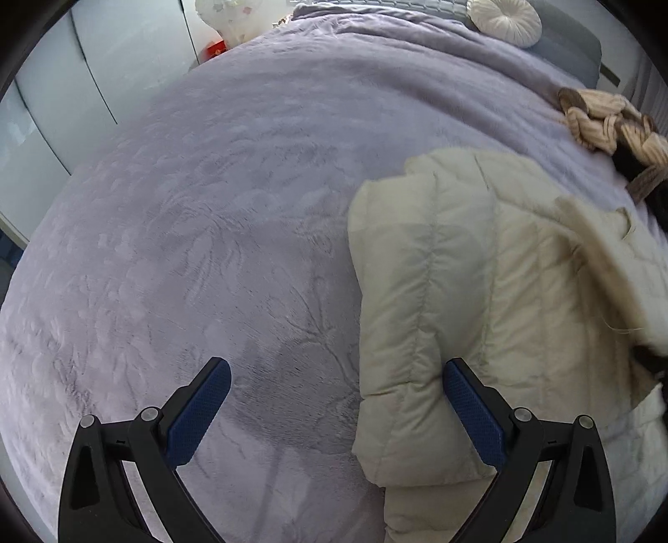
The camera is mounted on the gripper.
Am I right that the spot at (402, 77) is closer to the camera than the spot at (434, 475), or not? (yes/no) No.
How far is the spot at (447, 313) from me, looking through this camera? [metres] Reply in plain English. It's about 0.110 meters away.
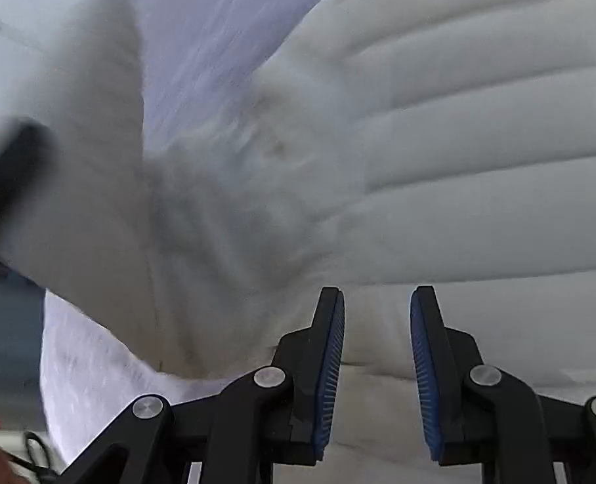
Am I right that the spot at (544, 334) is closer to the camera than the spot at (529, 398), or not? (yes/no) No.
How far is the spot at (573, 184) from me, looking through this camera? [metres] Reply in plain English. It's about 0.117 meters away.
